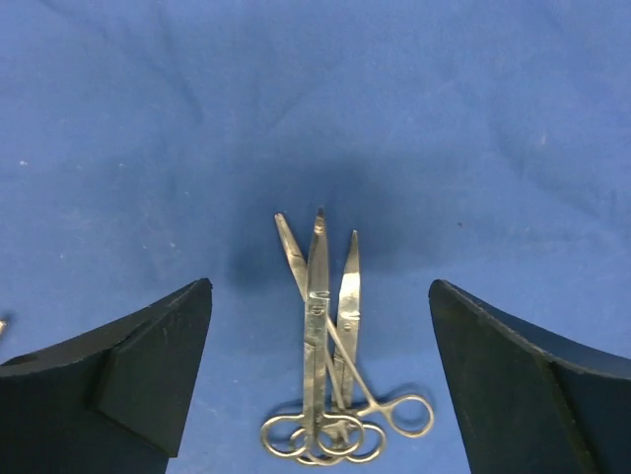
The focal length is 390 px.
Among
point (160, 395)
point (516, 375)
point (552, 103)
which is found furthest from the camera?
point (552, 103)

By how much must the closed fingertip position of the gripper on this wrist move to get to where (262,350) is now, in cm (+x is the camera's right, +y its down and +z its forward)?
(-2.8, 3.3, 3.6)

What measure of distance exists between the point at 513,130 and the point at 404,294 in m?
0.086

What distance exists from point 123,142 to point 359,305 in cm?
12.1

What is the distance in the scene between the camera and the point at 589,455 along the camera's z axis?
0.065 metres

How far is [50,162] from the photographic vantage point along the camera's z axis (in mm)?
147

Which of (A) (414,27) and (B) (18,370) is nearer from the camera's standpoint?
(B) (18,370)

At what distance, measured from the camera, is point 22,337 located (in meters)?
0.169

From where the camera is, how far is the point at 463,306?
4.51 inches

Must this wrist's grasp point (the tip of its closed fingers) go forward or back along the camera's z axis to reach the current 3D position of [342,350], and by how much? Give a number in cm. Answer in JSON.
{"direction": "forward", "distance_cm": 3.8}

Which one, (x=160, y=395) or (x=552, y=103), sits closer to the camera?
(x=160, y=395)

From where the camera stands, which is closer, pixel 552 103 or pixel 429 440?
pixel 552 103

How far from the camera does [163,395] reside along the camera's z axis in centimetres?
10.5

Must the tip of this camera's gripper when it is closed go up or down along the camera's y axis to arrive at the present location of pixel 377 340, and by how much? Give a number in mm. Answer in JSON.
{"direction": "down", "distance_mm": 30}

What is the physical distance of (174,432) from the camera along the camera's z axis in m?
0.113

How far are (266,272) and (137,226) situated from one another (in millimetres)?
57

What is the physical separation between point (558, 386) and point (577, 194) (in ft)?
0.466

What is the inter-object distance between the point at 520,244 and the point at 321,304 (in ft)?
0.323

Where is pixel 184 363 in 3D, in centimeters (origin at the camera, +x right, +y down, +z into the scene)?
(-4.4, 3.8, 12.1)

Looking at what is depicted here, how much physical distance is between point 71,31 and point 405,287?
166mm

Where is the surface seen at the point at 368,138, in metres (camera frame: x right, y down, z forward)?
(0.018, -0.043, 0.159)

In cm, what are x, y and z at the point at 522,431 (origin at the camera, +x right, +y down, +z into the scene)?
(4.2, 4.0, 8.1)

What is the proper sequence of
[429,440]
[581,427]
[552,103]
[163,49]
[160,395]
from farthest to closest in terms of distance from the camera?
[429,440], [552,103], [163,49], [160,395], [581,427]

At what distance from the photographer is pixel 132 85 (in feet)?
0.465

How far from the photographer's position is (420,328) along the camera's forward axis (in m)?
0.192

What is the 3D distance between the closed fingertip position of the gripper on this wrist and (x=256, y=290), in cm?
3.9

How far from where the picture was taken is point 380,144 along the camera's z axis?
0.160 meters
